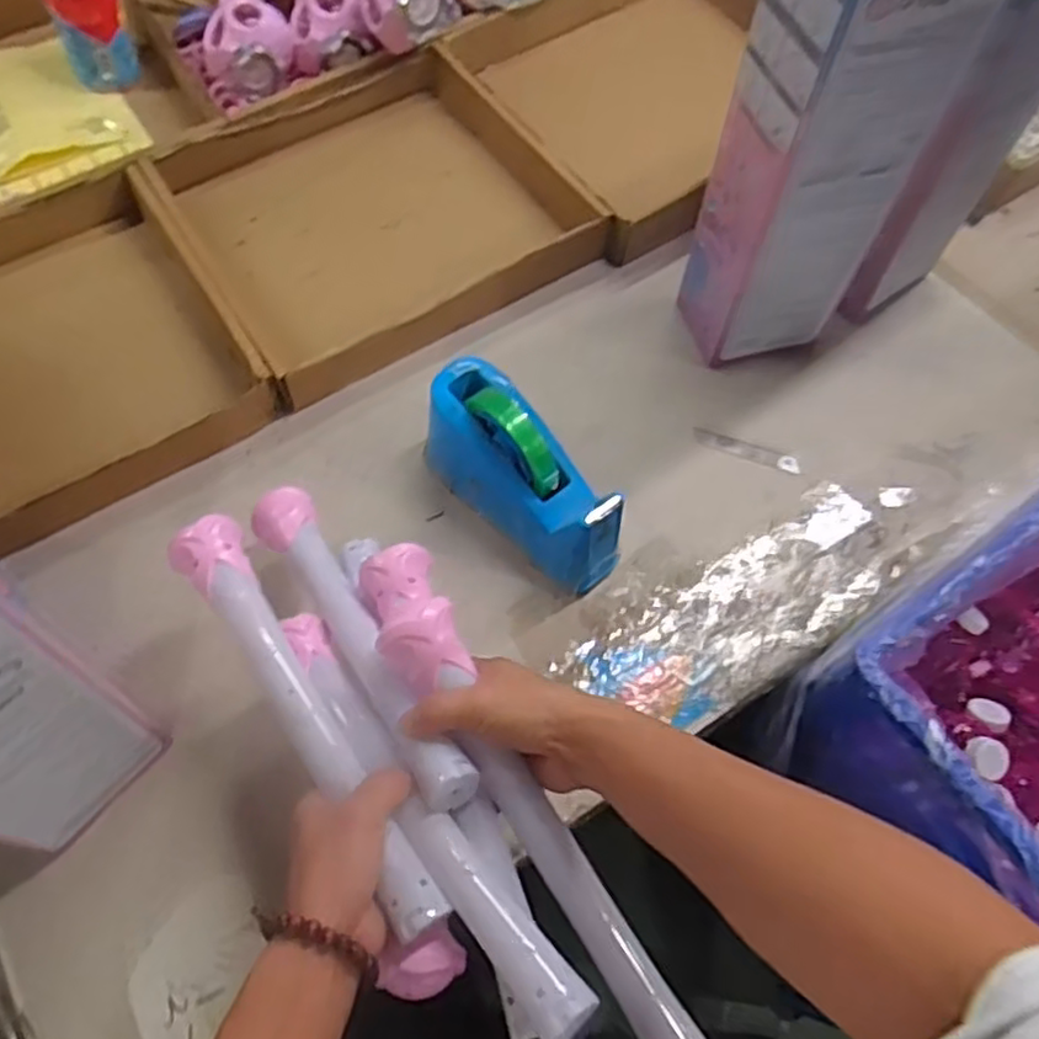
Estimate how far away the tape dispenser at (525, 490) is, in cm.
66.5
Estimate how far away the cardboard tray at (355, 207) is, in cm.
84.8
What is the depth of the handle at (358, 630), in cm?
55.5
